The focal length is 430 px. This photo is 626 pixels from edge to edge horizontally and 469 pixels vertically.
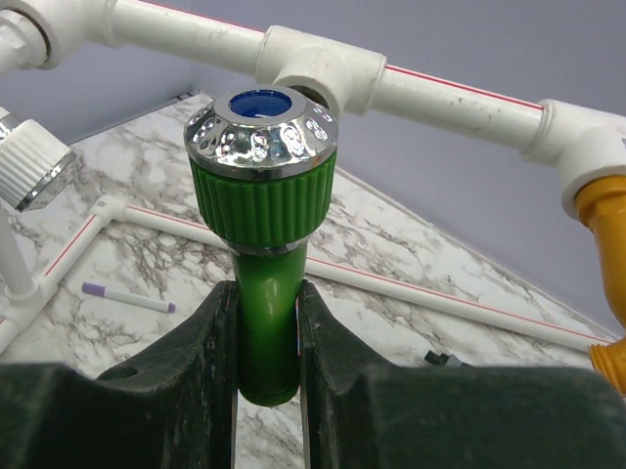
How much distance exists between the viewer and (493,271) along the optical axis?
0.716m

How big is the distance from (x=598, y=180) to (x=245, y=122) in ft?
0.594

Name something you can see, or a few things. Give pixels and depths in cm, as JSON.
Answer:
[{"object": "green faucet", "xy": [264, 195], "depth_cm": 9.7}, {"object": "empty tee socket", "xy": [323, 73], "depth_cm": 19.9}]

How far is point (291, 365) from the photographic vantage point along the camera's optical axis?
0.424 ft

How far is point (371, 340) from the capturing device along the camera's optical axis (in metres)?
0.572

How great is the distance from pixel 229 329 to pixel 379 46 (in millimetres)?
650

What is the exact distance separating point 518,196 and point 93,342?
626mm

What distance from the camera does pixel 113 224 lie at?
61.6 cm

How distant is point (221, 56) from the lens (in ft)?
0.737

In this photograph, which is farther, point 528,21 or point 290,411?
point 528,21

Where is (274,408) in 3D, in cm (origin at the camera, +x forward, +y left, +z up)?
(48.0, 4.5, -19.9)

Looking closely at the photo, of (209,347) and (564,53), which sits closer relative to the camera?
(209,347)

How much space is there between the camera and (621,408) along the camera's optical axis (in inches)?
1.31

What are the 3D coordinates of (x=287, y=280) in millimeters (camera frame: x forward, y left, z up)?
(122, 8, -13)

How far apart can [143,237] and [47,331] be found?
0.182m

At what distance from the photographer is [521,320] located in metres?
0.619

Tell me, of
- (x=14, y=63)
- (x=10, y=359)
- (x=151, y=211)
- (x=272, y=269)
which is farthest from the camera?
(x=151, y=211)

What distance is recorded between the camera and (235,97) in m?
0.103
